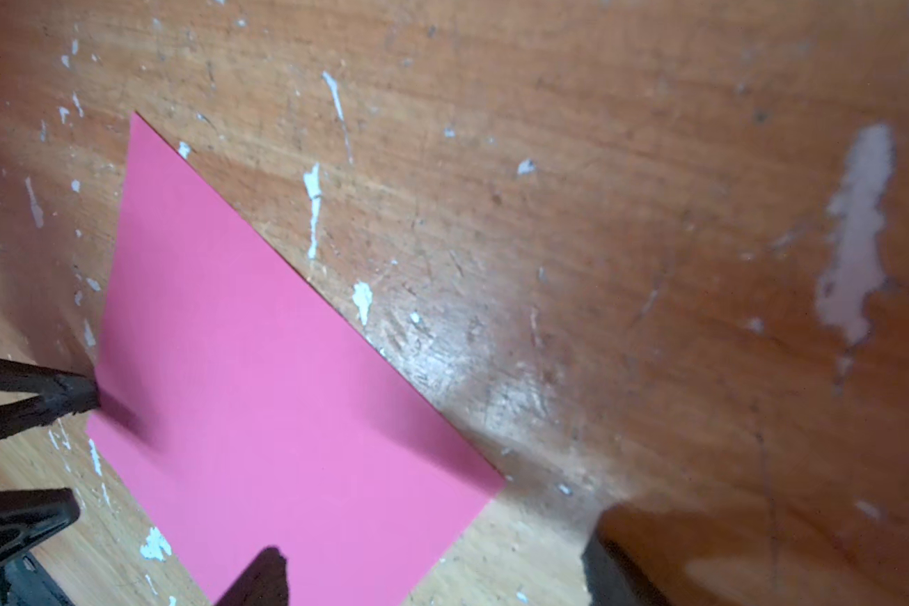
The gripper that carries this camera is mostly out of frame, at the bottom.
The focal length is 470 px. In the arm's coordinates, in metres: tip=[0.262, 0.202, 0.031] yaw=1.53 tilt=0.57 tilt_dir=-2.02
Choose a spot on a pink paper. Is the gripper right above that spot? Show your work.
Pink paper: pixel (287, 448)
Spot straight below the gripper: (480, 518)
Error right in the image: about -0.063 m
Error up in the image: about -0.002 m
Image right, in the arm's axes = (cos(yaw), sin(yaw)) = (cos(1.53), sin(1.53)) = (0.041, 0.999)
Image up, in the arm's axes = (-sin(yaw), cos(yaw)) = (-0.999, 0.041)
Move = error right * image right + error up * image up = -0.063 * (0.041, 0.999) + (-0.002) * (-0.999, 0.041) = (-0.001, -0.063) m
New position = tip + move = (0.262, 0.202) + (-0.001, -0.063) = (0.261, 0.139) m
Length of the move = sqrt((-0.001)^2 + (-0.063)^2) = 0.063 m
Lined up (within 0.02 m)? 0.063 >= 0.02, so no
